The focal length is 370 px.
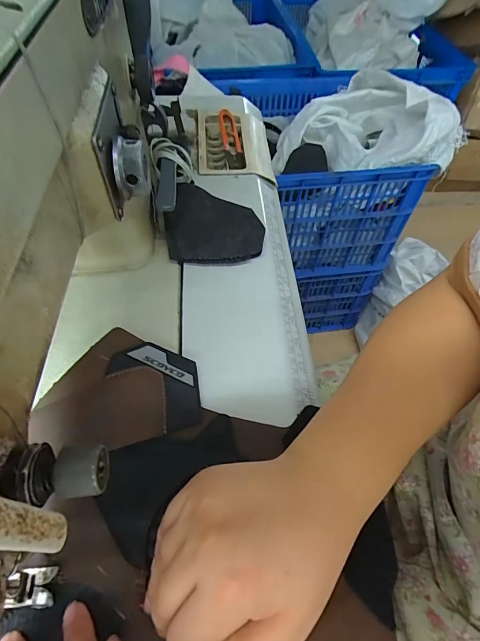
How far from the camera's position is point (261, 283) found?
0.371 m

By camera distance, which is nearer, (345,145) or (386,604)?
(386,604)

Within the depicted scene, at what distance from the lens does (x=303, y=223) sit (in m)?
0.795

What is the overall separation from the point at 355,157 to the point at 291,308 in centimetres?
51.3

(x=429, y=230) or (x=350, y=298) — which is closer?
(x=350, y=298)

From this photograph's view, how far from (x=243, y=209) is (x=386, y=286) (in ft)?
2.311

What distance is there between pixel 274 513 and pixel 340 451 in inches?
2.20

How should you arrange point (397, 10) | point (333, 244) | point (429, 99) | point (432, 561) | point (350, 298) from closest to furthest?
point (432, 561), point (429, 99), point (333, 244), point (350, 298), point (397, 10)

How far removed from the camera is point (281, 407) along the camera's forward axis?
302 mm

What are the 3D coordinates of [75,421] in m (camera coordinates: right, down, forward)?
(-0.117, 0.072, 0.261)

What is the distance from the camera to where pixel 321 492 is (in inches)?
7.65

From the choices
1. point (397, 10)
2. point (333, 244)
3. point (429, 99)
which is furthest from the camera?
point (397, 10)

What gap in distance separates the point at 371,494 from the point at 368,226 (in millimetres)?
731

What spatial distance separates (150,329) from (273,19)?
1.364m

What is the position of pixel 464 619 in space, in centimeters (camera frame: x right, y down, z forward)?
(19.5, 26.0, 31.9)

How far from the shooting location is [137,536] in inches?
9.43

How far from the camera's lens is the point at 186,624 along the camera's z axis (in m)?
0.167

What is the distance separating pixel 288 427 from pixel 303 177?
0.544 m

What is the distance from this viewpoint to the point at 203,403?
29.9 centimetres

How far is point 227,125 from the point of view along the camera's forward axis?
51.7 centimetres

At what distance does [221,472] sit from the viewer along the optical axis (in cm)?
20.6

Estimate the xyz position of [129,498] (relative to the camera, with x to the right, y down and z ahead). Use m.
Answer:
(-0.075, 0.120, 0.248)
